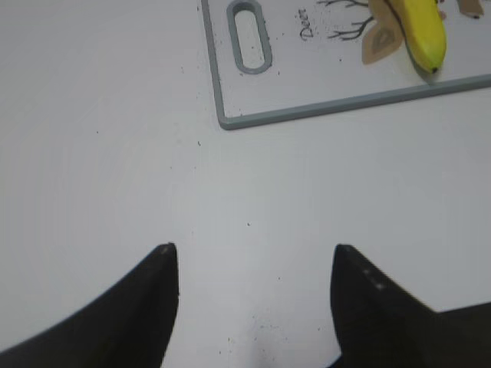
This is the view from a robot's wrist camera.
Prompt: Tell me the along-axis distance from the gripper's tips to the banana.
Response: 30 cm

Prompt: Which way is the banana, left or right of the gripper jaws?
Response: Right

